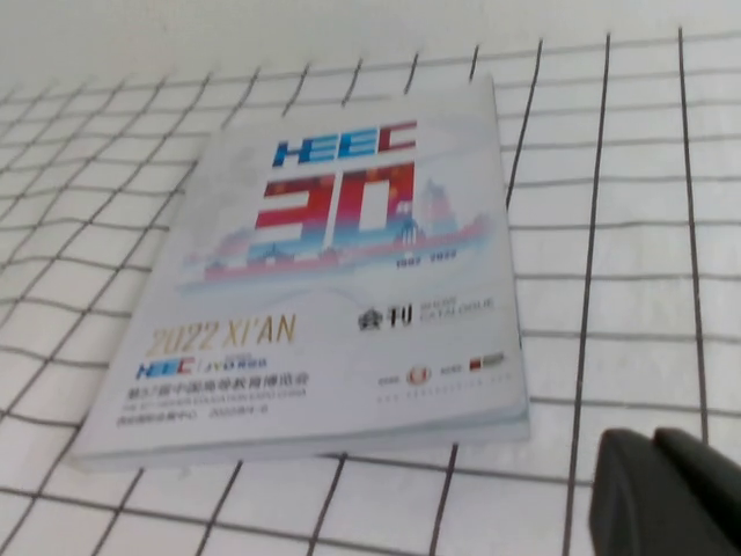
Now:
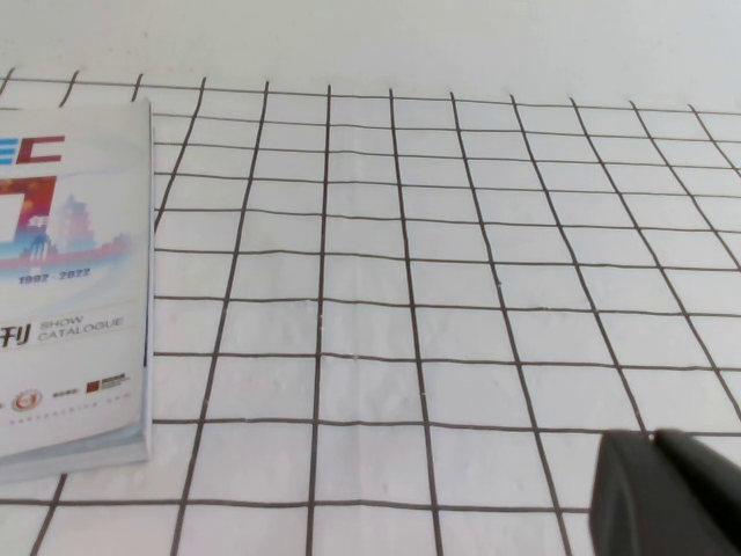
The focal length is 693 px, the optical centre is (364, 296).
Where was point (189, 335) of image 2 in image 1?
[554, 314]
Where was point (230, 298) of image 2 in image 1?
[592, 275]
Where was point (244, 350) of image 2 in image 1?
[614, 331]
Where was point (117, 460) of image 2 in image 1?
[502, 436]
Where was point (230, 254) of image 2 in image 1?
[587, 228]
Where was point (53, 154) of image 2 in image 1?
[409, 140]
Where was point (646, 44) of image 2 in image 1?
out of view
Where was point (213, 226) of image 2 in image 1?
[565, 199]
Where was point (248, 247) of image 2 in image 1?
[605, 220]
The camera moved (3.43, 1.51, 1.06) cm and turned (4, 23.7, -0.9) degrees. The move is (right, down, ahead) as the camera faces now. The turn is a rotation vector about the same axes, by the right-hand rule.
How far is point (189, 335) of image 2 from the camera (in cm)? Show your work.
Same point in image 1: (554, 314)
Lens distortion: small
Corrected for the turn = (554, 314) rotated by (-4, -23.7, 0.9) degrees = (261, 363)
Disparity in x = 261 - 189 = 72 px
Pixels from centre = 261 - 364 = -103 px
Depth = (focal length · move right - pixels from centre · move ahead) / disparity = (693 · 3.43 - (-103) · 1.06) / 72 = (2376.99 - (-109.18)) / 72 = 2486.17 / 72 = 34.5 cm
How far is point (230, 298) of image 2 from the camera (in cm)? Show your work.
Same point in image 1: (592, 275)
Lens distortion: small
Corrected for the turn = (592, 275) rotated by (-4, -23.7, 0.9) degrees = (297, 325)
Disparity in x = 297 - 230 = 67 px
Pixels from centre = 297 - 364 = -67 px
Depth = (focal length · move right - pixels from centre · move ahead) / disparity = (693 · 3.43 - (-67) · 1.06) / 67 = (2376.99 - (-71.02)) / 67 = 2448.01 / 67 = 36.5 cm
